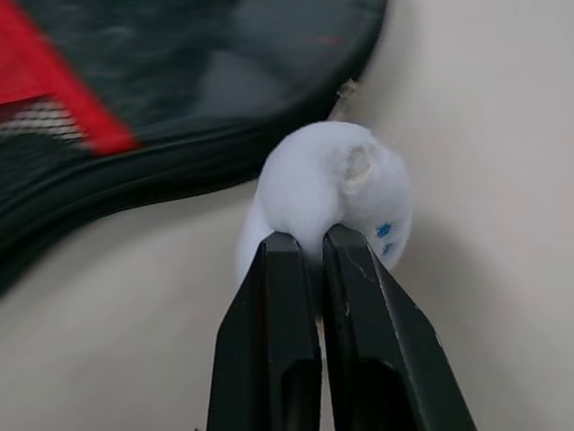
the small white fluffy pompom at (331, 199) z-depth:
8.9 cm
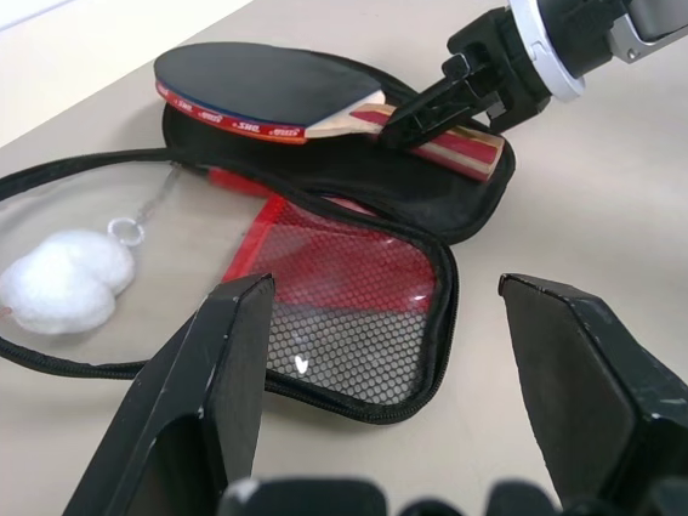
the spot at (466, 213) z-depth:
29.0 cm
